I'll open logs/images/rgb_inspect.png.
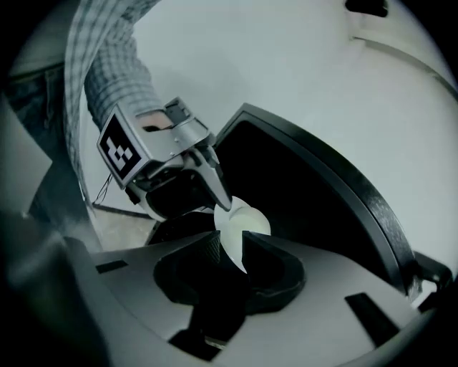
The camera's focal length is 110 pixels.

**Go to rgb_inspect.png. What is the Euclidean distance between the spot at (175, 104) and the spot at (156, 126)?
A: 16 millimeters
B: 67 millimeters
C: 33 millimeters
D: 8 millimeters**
B

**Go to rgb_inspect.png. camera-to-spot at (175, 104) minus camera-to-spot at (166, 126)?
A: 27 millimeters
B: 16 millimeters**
A

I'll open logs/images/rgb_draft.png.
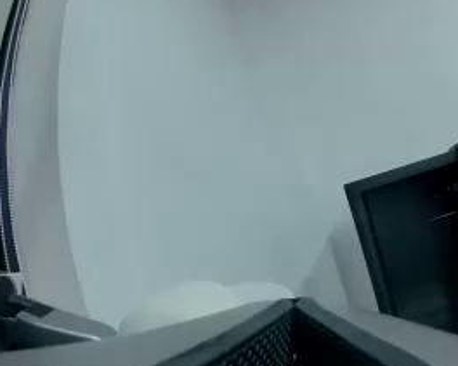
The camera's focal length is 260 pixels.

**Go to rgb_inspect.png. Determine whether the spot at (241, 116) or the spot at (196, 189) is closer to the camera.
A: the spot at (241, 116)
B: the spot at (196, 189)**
B

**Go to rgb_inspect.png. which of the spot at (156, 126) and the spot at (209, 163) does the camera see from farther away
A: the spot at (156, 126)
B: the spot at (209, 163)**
B

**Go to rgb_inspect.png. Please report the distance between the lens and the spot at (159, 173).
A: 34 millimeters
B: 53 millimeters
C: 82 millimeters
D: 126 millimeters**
C

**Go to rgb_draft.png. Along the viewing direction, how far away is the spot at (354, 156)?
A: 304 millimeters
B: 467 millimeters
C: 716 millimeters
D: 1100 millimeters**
D

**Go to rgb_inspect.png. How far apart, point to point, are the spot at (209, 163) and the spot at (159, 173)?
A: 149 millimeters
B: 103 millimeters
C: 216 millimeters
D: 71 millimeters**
D

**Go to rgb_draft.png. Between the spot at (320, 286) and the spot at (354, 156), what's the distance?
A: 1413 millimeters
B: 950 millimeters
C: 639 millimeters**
C

